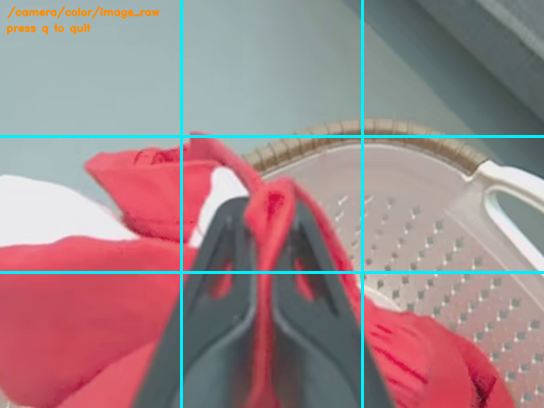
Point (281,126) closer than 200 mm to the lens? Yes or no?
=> no
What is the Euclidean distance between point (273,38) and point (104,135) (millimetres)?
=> 154 mm
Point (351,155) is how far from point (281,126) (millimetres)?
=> 177 mm
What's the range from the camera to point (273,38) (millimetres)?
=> 512 mm
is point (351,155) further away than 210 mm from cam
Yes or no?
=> yes
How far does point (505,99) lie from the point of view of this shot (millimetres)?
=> 494 mm
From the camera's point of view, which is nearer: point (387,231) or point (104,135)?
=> point (387,231)
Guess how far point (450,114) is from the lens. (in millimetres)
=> 485 mm
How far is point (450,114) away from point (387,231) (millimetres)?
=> 176 mm
